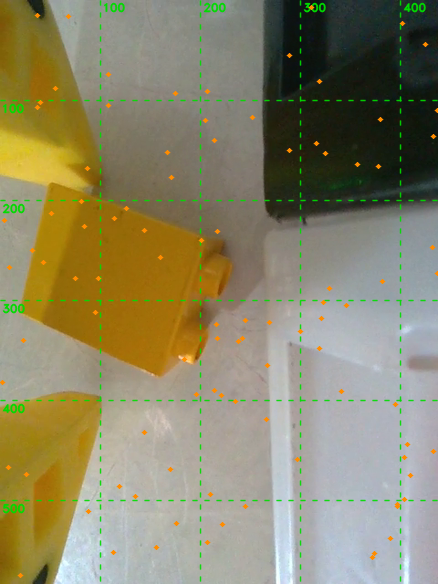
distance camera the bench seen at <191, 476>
That's 9.3 centimetres.
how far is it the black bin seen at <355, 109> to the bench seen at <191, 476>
Roughly 9.1 centimetres in a straight line.
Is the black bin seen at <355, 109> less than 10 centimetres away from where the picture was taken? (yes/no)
yes
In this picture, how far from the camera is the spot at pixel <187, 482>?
Roughly 9.4 centimetres from the viewpoint.
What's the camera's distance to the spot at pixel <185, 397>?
I'd say 9.1 centimetres.
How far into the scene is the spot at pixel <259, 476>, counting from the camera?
8.9 centimetres from the camera.
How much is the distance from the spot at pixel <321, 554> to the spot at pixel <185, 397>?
Close to 5.0 centimetres.
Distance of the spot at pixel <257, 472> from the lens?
The camera is 8.9 centimetres from the spot at pixel <257, 472>.
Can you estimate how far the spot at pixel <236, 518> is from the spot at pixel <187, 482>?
The distance is about 1.5 centimetres.
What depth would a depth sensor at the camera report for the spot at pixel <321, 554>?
Depth: 8.7 centimetres.
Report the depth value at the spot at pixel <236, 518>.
Its depth is about 9.1 centimetres.
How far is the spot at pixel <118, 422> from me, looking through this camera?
9.7 centimetres, roughly.
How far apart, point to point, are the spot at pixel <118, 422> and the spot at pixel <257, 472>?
Roughly 3.9 centimetres in a straight line.
